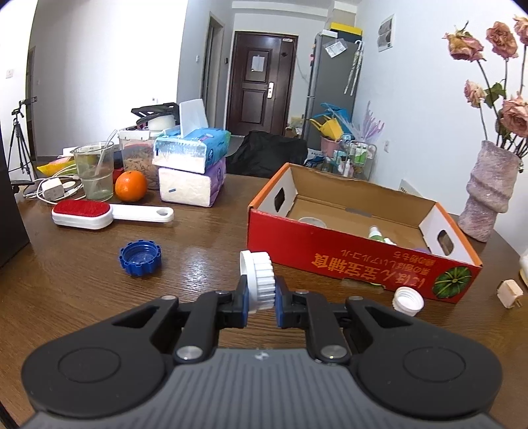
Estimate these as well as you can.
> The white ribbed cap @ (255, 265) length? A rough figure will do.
The longest visible dimension of the white ribbed cap @ (255, 265) is 0.03 m.
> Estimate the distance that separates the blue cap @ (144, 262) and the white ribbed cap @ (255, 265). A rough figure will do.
The direct distance between the blue cap @ (144, 262) and the white ribbed cap @ (255, 265) works out to 0.18 m.
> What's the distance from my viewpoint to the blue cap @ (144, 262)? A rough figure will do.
The blue cap @ (144, 262) lies at roughly 0.26 m from the camera.
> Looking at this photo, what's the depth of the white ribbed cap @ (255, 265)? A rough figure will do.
In this image, the depth of the white ribbed cap @ (255, 265) is roughly 0.14 m.
